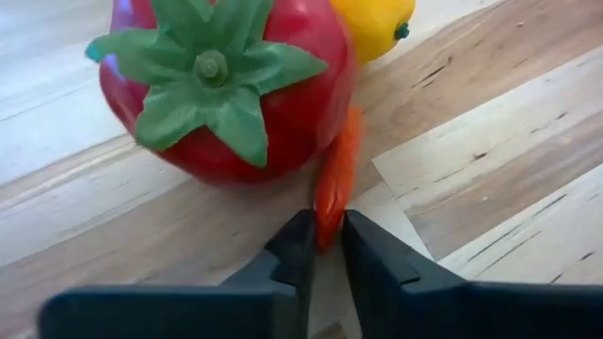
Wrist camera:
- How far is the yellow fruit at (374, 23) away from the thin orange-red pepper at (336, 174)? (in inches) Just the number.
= 2.0
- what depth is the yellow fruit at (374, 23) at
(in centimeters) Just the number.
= 9.9
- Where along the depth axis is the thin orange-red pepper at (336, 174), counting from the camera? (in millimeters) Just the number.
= 107
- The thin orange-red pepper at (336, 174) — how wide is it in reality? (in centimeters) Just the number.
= 1.3
